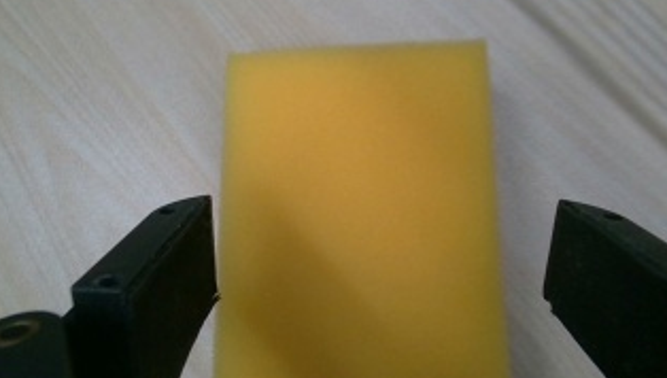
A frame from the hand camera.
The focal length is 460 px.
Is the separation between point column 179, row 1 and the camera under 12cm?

No

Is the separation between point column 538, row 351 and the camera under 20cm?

Yes

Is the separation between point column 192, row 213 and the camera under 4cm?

No

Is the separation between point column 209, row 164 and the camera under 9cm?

No

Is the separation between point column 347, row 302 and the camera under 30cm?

Yes

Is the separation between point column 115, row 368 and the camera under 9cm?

Yes

